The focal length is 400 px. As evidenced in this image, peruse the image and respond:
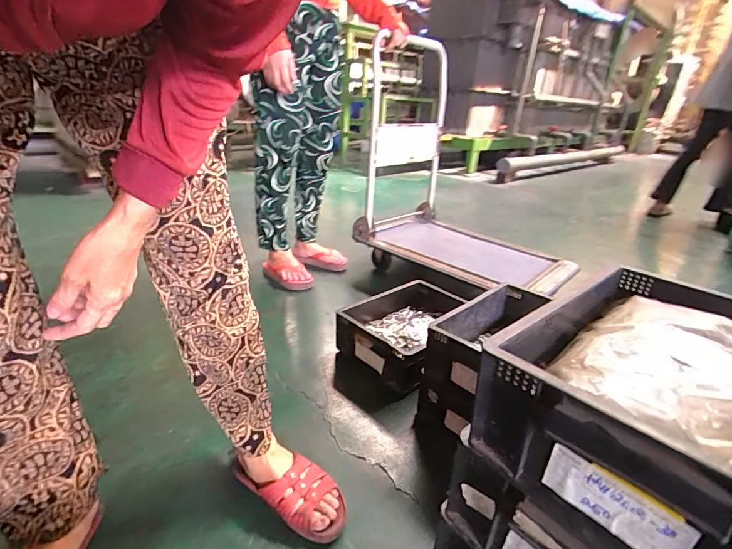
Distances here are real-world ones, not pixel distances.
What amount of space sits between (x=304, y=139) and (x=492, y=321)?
87.2 centimetres

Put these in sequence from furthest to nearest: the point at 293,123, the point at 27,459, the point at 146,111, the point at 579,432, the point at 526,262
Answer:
1. the point at 526,262
2. the point at 293,123
3. the point at 27,459
4. the point at 146,111
5. the point at 579,432

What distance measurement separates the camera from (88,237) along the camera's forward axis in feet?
1.23

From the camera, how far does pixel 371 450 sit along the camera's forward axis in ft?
2.53

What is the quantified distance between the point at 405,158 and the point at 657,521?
4.532 ft

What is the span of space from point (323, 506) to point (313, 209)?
1.09m

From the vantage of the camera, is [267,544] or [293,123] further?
[293,123]

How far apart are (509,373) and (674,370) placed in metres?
0.16

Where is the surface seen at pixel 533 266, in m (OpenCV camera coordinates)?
(0.613, -0.031, 1.450)

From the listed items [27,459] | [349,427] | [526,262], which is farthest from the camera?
[526,262]

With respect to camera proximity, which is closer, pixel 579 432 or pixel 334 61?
pixel 579 432

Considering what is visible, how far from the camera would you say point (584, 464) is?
29.7 centimetres

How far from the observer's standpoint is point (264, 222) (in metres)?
1.38

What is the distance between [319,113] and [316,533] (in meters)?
1.17

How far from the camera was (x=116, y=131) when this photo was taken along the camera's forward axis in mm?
460

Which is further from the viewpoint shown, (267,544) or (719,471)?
(267,544)

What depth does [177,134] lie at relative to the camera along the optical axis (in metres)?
0.38

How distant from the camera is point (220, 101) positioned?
0.40 m

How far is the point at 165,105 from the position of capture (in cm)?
36.7

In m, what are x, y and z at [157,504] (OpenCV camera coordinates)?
(-0.345, 0.380, 0.656)

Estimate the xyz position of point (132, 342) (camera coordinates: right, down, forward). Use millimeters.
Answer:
(-604, 176, 1025)

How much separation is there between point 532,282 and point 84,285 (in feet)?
4.23

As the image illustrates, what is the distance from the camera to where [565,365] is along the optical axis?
14.95 inches
